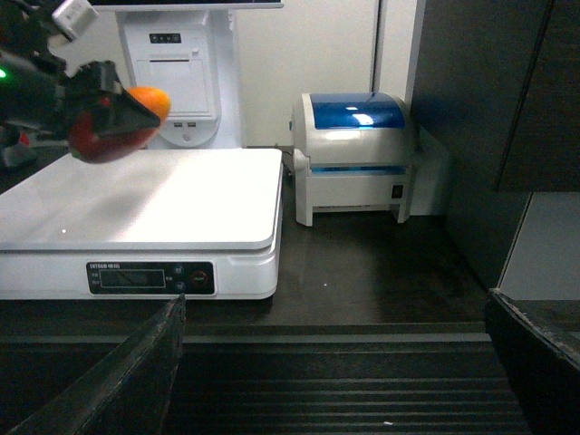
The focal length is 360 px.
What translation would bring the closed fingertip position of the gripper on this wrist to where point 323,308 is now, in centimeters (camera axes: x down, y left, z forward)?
(6.7, -2.0, 29.7)

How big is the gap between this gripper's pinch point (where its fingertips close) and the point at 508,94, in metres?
0.252

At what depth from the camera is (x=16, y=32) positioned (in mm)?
271

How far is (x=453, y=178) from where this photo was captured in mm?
521

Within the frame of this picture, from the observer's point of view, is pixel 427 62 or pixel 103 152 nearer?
pixel 103 152

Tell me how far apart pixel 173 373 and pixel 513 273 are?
0.389 metres

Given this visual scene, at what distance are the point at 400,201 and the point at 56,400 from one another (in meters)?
0.512

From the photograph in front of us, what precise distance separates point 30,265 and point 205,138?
0.364 metres

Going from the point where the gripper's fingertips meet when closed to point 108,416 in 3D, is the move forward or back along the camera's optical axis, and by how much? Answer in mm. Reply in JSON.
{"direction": "back", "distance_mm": 36}

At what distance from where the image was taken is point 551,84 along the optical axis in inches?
9.79

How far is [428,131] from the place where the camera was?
1.624 feet

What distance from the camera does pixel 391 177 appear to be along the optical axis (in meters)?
0.510

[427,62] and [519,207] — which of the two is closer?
[519,207]

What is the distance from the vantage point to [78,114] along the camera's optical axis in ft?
0.984

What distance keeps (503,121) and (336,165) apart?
249 millimetres

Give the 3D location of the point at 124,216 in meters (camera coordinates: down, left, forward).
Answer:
(-0.011, 0.189, 0.402)

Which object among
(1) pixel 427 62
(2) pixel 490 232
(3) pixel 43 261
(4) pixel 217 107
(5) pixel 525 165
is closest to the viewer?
(5) pixel 525 165

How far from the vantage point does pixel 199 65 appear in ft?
1.865

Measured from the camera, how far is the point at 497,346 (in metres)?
0.092

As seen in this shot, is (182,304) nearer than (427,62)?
Yes

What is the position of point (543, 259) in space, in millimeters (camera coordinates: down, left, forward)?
(34, -250, 370)

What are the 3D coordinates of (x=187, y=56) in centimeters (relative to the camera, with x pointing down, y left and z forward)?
(-26.1, 16.8, 56.2)

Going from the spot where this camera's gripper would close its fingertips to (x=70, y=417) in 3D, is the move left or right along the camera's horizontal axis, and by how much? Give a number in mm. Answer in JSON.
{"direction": "left", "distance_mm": 48}

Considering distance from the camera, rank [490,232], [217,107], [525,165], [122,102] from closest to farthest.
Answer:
[525,165], [122,102], [490,232], [217,107]

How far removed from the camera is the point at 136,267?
36.4cm

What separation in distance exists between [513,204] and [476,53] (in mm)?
141

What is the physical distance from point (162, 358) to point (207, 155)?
52.1cm
